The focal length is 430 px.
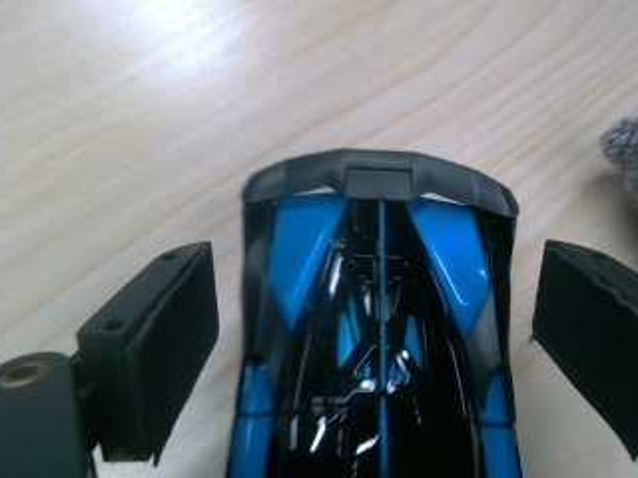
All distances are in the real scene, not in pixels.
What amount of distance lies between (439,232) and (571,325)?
3.6 centimetres

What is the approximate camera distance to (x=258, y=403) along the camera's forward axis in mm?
93

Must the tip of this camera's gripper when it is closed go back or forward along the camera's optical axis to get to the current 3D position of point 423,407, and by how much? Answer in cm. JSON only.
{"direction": "back", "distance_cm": 2.5}

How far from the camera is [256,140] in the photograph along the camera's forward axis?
15.4 centimetres

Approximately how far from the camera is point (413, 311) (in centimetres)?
9.8

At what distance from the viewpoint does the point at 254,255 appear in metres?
0.105

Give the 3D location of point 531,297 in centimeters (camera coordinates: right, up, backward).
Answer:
(6.5, -1.8, -13.0)

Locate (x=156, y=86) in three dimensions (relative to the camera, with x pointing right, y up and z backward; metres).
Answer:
(-0.061, 0.057, -0.164)

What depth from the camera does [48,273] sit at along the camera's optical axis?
13.2cm

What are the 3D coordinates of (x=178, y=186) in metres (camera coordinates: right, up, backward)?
(-0.047, 0.018, -0.145)

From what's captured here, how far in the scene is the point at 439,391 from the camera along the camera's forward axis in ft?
0.295

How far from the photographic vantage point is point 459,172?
0.111 m

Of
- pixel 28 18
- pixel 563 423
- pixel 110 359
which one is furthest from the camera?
pixel 28 18

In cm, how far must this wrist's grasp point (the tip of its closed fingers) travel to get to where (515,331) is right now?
5.0

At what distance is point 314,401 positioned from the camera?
8.9cm

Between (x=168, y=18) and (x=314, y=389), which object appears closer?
(x=314, y=389)

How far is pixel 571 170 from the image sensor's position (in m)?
0.150

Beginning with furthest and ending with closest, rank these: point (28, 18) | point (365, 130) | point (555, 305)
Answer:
1. point (28, 18)
2. point (365, 130)
3. point (555, 305)

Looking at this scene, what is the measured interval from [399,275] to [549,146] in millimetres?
94

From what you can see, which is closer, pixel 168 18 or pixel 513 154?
pixel 513 154

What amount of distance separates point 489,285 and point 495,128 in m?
0.080

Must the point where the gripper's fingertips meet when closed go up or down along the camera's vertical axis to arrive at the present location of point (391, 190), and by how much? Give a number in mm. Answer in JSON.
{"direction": "up", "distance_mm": 20}

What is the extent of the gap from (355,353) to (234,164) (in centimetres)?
8.4

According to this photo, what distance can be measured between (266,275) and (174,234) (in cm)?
5.0

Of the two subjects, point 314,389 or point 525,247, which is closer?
point 314,389

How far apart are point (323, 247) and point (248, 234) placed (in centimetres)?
1.9

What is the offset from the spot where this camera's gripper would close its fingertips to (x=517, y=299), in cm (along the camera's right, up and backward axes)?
(4.7, -1.1, -1.6)
